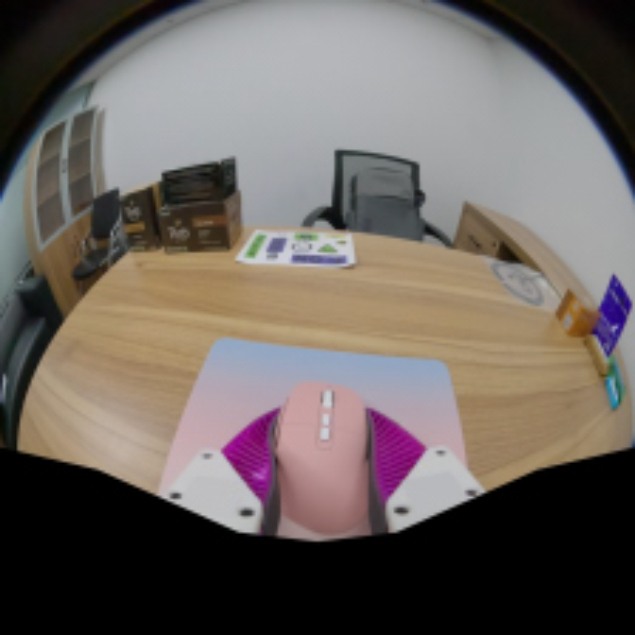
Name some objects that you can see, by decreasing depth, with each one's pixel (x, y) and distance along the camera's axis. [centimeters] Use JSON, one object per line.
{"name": "black office chair", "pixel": [369, 191], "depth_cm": 95.0}
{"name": "wooden cabinet", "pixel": [483, 231], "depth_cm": 89.6}
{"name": "sticker sheet", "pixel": [310, 248], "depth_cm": 44.6}
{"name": "brown cardboard box", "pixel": [202, 225], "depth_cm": 39.7}
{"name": "brown cardboard box", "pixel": [140, 222], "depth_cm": 39.4}
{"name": "pink blue mouse pad", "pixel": [239, 384], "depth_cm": 22.5}

